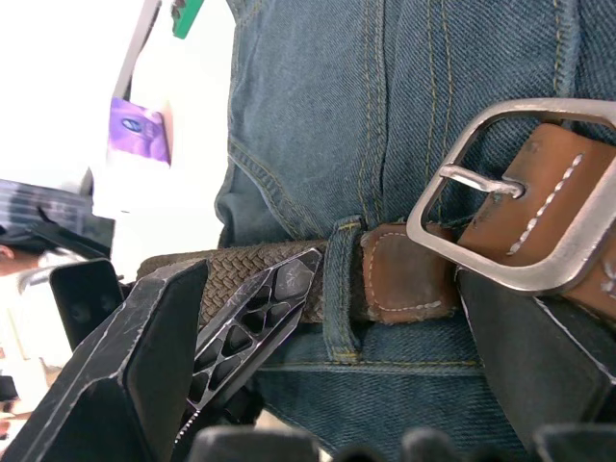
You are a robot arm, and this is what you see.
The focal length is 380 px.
From the camera, how far is the silver buckle @ <510, 192>?
87 mm.
Determine the distance from the braided belt @ <240, 269> to pixel <227, 30>.
258 mm.
Between the braided belt @ <240, 269> and pixel <227, 30>, which is further from where the shot was taken?
Pixel <227, 30>.
